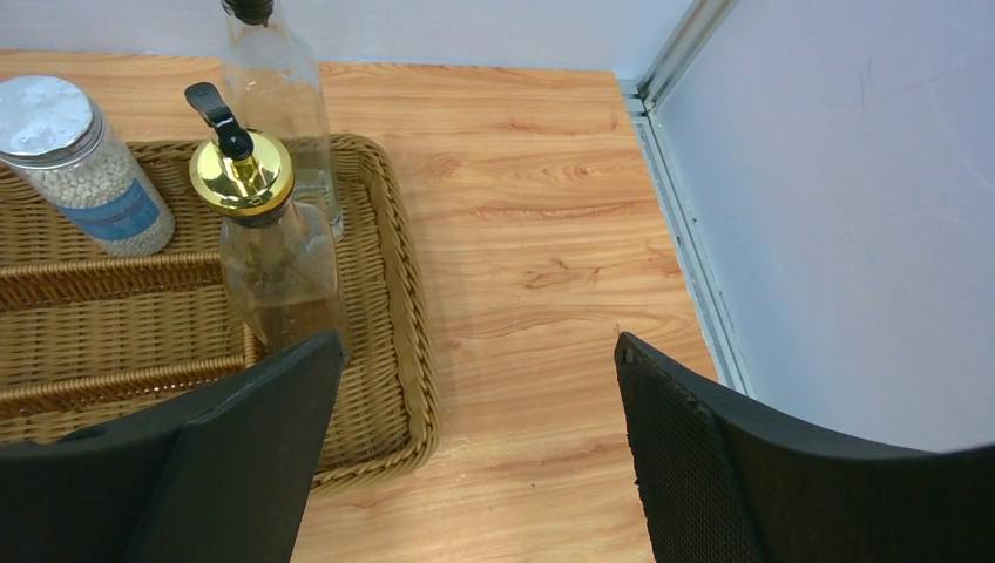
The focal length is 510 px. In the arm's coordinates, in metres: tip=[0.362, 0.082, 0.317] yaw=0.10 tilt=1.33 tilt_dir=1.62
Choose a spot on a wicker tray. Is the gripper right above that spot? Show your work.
Wicker tray: pixel (122, 333)
Going straight down, the gripper lands at: (417, 451)
Offset right in the image: about -0.235 m
Offset up in the image: about 0.086 m
Image right, in the arm's axes = (cos(yaw), sin(yaw)) = (cos(0.10), sin(0.10)) = (0.995, 0.100)
Image up, in the arm's axes = (-sin(yaw), cos(yaw)) = (-0.100, 0.995)
Move = offset right * image right + offset up * image up = -0.235 * (0.995, 0.100) + 0.086 * (-0.100, 0.995) = (-0.242, 0.062) m
Goal = tip + move = (0.362, 0.082) + (-0.242, 0.062) = (0.120, 0.144) m
Length of the move = sqrt((-0.242)^2 + 0.062^2) = 0.250 m
Lined up (within 0.02 m)? 0.250 >= 0.02, so no
